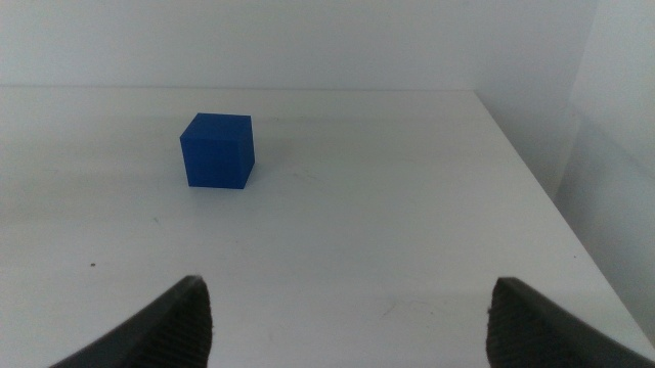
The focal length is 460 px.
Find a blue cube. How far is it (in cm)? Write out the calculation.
Position in the image: (217, 136)
Edge pixels: (215, 187), (219, 115)
Apparent size = sqrt((219 - 215)^2 + (187 - 115)^2) = 72 px
Physical size: about 6.7 cm
Depth = focal length * physical size / apparent size = 460 * 6.7 / 72 = 42.8 cm
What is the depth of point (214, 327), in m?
0.301
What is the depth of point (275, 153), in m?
0.490
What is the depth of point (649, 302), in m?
0.499
